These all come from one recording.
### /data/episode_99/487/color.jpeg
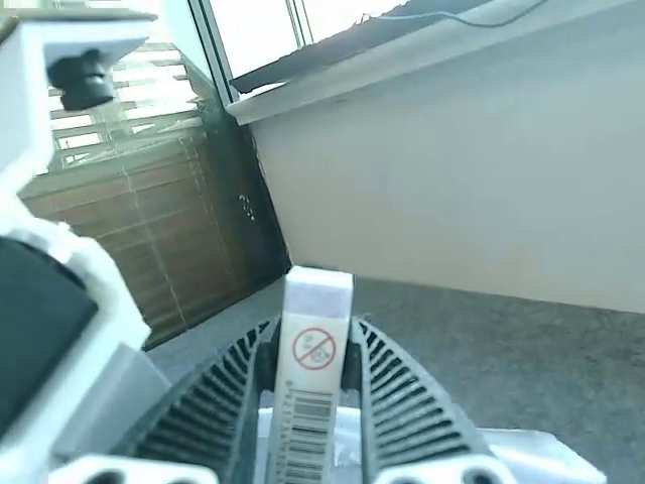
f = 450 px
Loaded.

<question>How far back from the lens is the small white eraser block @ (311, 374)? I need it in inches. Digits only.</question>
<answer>4.3</answer>
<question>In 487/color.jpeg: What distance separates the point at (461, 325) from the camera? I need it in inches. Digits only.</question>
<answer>17.4</answer>
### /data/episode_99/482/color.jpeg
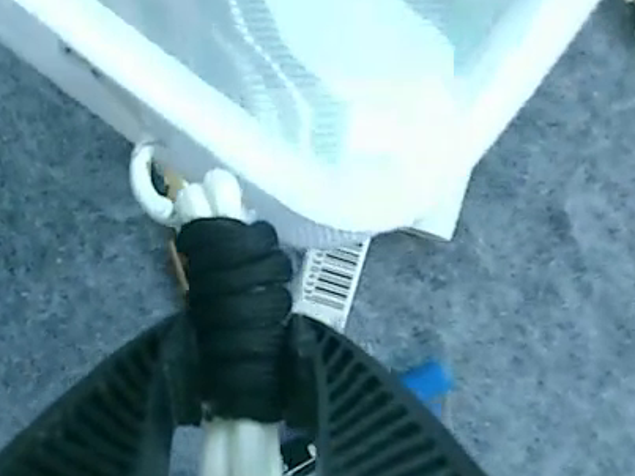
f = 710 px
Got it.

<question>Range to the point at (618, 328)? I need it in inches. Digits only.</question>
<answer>8.2</answer>
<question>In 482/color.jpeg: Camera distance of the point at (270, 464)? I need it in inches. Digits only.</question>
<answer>4.7</answer>
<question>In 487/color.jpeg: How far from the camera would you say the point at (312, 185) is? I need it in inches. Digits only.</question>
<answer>24.6</answer>
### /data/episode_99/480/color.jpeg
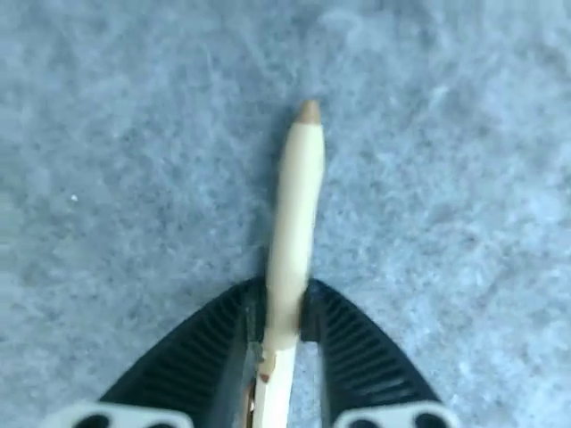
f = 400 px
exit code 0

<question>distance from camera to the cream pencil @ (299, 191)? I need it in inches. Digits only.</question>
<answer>3.9</answer>
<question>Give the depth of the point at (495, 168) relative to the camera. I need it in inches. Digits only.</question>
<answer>4.2</answer>
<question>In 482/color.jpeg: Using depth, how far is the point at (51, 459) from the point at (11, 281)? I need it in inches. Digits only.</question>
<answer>4.8</answer>
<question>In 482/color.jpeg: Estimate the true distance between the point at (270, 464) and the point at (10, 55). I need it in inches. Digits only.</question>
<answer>5.7</answer>
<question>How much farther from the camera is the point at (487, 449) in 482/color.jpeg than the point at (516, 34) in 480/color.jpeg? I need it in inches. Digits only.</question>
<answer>4.3</answer>
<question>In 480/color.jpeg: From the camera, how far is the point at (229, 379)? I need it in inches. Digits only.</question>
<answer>3.6</answer>
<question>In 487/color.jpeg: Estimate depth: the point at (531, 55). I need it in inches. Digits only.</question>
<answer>14.2</answer>
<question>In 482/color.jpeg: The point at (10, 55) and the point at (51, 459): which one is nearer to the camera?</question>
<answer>point at (51, 459)</answer>
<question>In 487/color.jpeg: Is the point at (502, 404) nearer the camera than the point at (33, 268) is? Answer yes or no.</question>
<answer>No</answer>
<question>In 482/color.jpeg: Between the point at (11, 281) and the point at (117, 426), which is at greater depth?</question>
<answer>point at (11, 281)</answer>
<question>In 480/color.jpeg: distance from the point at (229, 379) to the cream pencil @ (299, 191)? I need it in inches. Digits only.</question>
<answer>1.8</answer>
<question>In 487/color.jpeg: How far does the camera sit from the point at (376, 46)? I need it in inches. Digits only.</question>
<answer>16.7</answer>
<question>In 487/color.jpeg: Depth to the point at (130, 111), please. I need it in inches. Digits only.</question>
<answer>24.2</answer>
